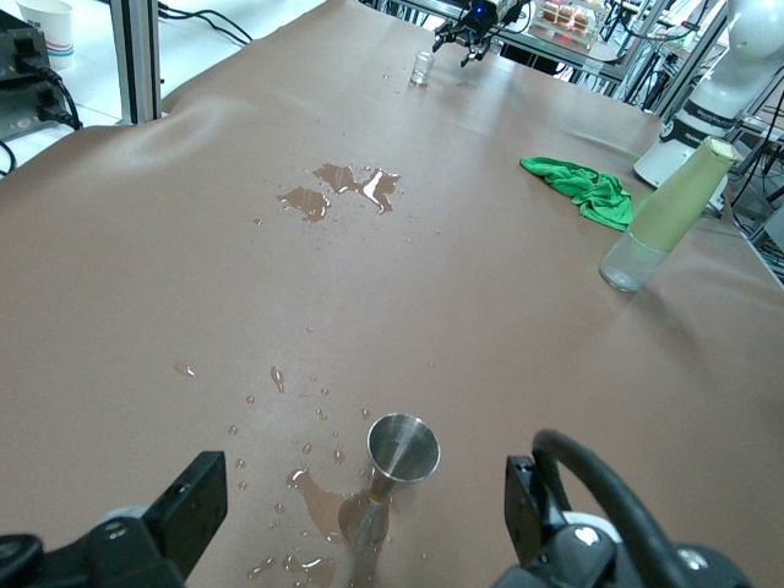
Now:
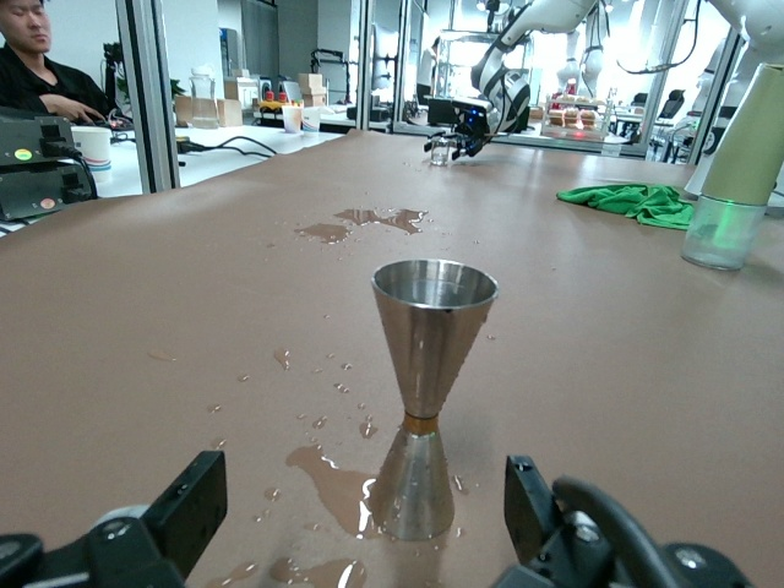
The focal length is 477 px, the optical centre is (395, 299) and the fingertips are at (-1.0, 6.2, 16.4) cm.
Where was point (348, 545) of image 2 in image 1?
[324, 548]
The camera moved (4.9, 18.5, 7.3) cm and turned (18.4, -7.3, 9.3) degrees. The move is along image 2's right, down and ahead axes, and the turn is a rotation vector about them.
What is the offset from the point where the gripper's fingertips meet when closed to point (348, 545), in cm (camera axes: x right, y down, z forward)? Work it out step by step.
In image 1: (324, 548)
Lens distortion: small
With the camera's turn undone = (324, 548) rotated by (-18.4, 7.3, -9.3) degrees = (441, 795)
Parallax in y = 795 - 545 = 250 px
Pixels from centre = 795 - 299 = 496 px
Depth = (focal length * move down - pixels from centre * move ahead) / parallax = (477 * 18.5 - 496 * 7.3) / 250 = (8824.5 - 3620.8) / 250 = 5203.7 / 250 = 20.8 cm
Right of the camera: about -2.1 cm
Down from the camera: about 10.9 cm
Offset = (right, down, depth) - fingertips = (-2.1, 10.9, 20.8) - (-1.0, 6.2, 16.4) = (-1.1, 4.7, 4.4) cm
If I closed now, would that point be between the fingertips? no
